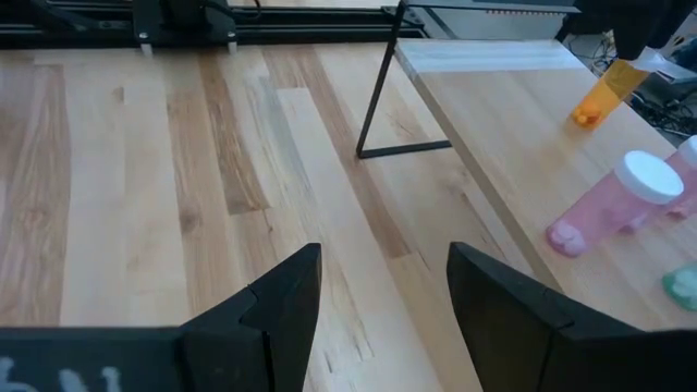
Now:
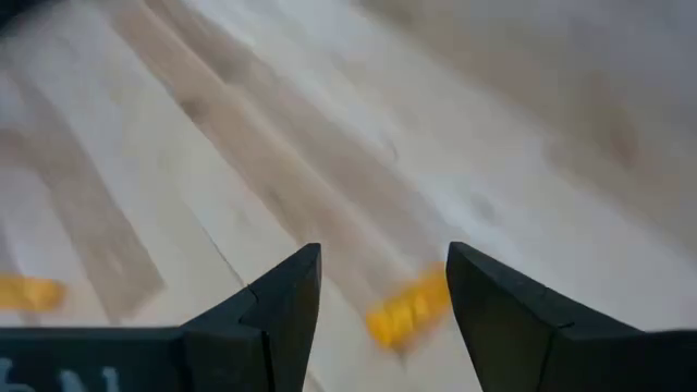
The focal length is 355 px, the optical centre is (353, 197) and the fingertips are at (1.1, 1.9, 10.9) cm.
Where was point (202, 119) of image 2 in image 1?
[188, 230]
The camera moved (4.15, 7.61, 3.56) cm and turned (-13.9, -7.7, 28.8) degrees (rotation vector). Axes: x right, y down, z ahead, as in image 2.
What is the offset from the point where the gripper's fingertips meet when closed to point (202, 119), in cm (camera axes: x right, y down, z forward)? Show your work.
Match in image 1: (188, 230)
Lens distortion: small
Corrected for the turn = (188, 230) rotated by (13.9, 7.7, -28.8) degrees = (257, 207)
Parallax in y = 207 - 119 = 88 px
Pixels from centre = 207 - 197 = 10 px
Depth = (focal length · move down - pixels from centre · move ahead) / parallax = (355 · 7.61 - 10 · 3.56) / 88 = (2701.55 - 35.6) / 88 = 2665.95 / 88 = 30.3 cm
Right of the camera ≈ -13.0 cm
Down from the camera ≈ -6.7 cm
Offset = (right, down, depth) - fingertips = (-13.0, -6.7, 30.3) - (1.1, 1.9, 10.9) = (-14.1, -8.6, 19.4) cm
Between the fingers? no
